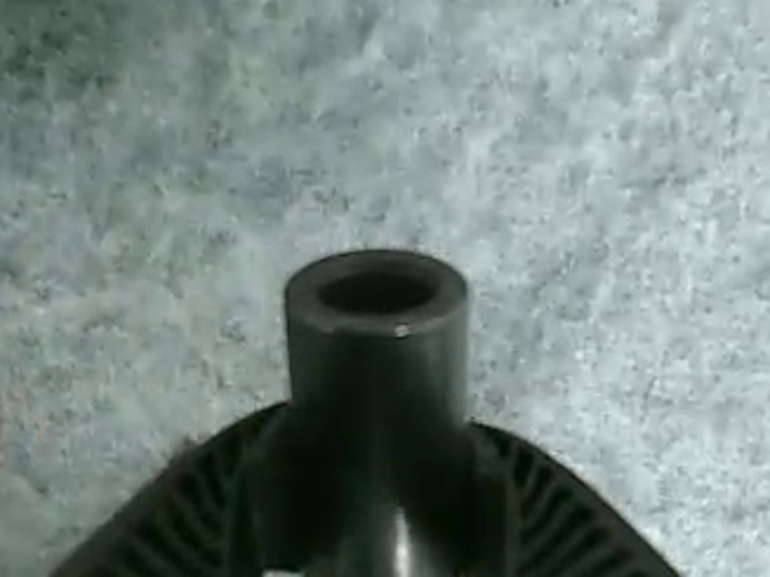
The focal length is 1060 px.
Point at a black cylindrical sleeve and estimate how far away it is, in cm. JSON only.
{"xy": [375, 361], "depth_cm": 10.4}
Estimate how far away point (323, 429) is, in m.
0.109
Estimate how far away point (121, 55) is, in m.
0.205
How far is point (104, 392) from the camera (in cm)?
22.5
